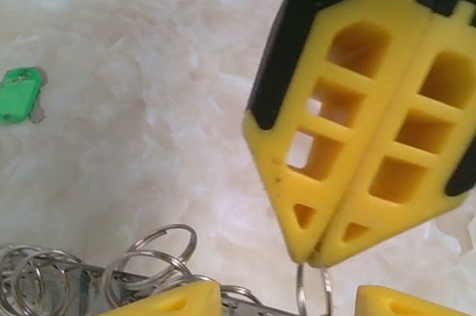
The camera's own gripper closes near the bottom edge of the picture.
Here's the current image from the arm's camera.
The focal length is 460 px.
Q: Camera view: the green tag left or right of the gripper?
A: left
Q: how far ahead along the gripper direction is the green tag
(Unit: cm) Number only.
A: 20
